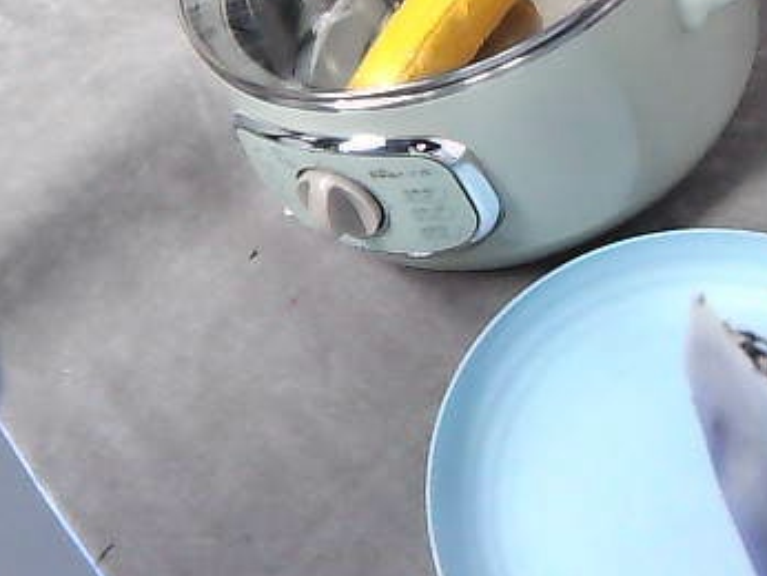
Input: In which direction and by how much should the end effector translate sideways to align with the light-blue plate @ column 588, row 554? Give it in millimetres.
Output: right: 86
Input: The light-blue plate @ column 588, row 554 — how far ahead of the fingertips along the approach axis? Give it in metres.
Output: 0.172
